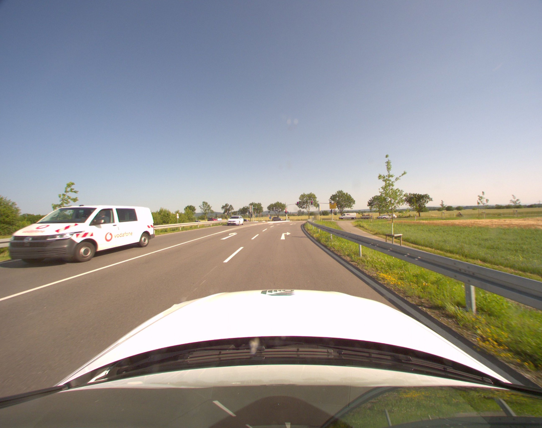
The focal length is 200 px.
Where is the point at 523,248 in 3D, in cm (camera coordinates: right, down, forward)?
(1848, 259, 1508)

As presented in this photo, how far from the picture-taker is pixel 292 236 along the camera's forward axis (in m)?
13.7

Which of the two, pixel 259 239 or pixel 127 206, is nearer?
pixel 127 206

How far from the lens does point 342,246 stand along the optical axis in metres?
8.34

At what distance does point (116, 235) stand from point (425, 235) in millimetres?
27646

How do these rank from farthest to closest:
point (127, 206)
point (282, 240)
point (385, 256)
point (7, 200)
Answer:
point (7, 200) > point (282, 240) > point (127, 206) > point (385, 256)

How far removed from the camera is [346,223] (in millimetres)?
49239

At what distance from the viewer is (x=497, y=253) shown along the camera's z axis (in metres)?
14.1

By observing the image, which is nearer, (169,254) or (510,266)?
(169,254)

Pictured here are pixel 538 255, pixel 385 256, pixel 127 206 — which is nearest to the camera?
pixel 385 256

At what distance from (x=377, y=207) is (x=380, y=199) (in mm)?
506

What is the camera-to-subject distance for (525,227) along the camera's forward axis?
90.2 feet

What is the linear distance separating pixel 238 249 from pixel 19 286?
19.6 ft

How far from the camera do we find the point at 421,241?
20.5m

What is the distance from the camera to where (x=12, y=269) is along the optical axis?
599 cm

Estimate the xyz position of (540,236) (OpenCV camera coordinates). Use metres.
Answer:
(27.04, 2.34, 20.66)

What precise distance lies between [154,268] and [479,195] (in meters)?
67.2

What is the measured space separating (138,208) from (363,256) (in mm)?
9963

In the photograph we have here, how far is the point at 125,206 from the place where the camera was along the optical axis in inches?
362

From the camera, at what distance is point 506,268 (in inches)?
459

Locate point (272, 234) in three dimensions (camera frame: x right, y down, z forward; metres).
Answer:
(-0.19, 1.61, 15.09)

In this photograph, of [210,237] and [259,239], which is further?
[210,237]

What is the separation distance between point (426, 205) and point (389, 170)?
8488 cm
